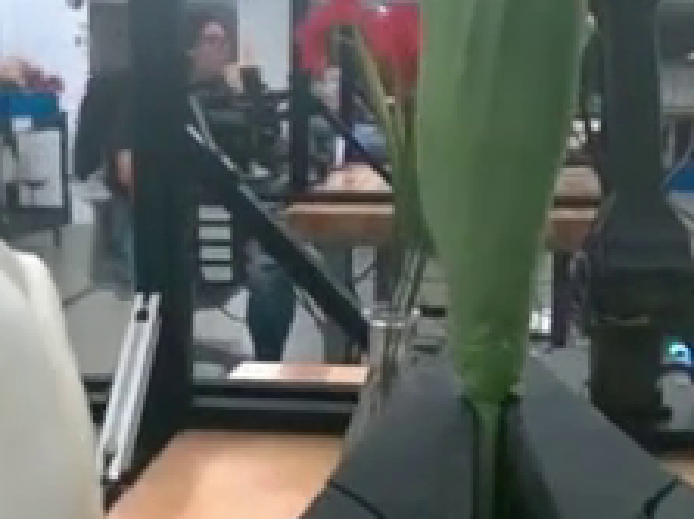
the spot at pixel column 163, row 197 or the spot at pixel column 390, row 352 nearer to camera spot at pixel column 390, row 352
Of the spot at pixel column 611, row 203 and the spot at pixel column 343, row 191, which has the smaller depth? spot at pixel column 611, row 203
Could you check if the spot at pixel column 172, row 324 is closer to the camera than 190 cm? yep
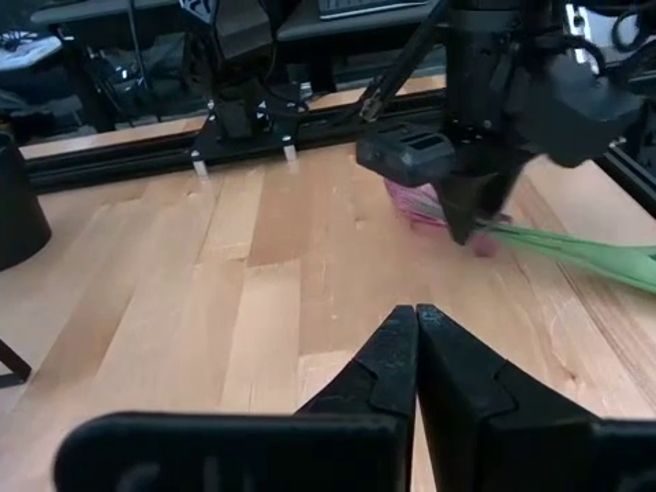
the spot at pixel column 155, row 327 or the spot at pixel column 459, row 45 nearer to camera spot at pixel column 459, row 45
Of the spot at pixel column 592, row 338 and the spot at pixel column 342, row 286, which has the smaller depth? spot at pixel column 592, row 338
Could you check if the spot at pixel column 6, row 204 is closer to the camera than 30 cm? nope
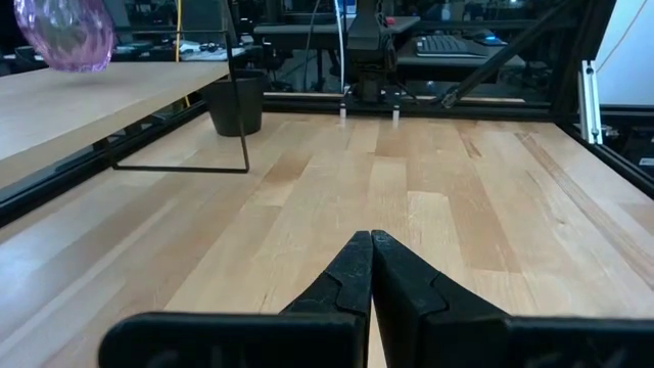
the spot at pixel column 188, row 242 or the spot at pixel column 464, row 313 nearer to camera spot at pixel column 464, row 313
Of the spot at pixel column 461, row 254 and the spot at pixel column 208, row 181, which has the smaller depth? spot at pixel column 461, row 254
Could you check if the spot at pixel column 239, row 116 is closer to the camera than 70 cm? yep
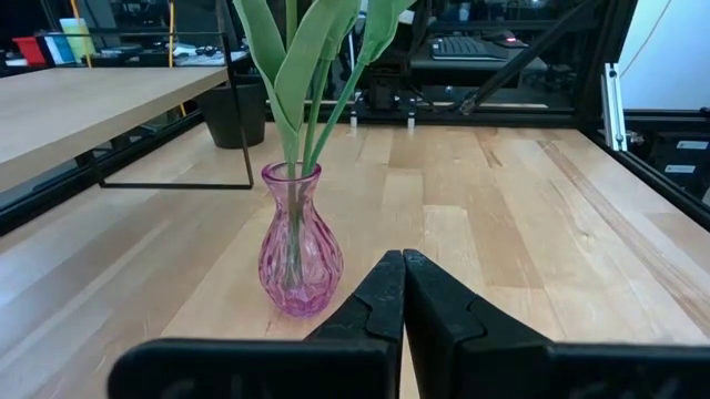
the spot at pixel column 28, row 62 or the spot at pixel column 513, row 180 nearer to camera spot at pixel column 513, row 180
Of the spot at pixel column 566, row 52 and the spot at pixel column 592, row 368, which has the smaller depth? spot at pixel column 592, row 368
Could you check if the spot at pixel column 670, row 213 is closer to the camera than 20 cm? nope
